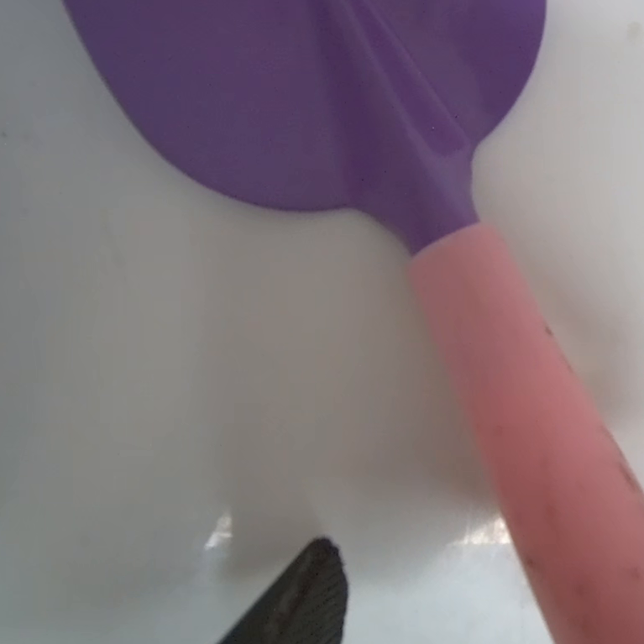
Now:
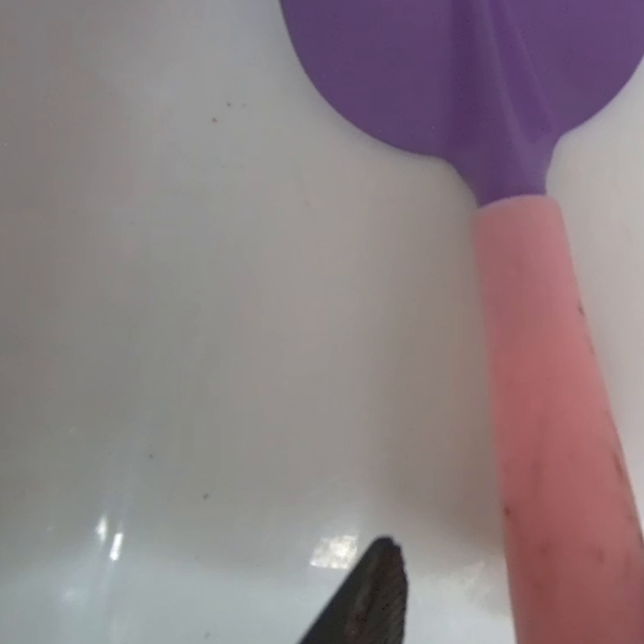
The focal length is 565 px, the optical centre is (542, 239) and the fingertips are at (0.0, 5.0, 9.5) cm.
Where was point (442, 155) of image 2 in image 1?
[351, 205]
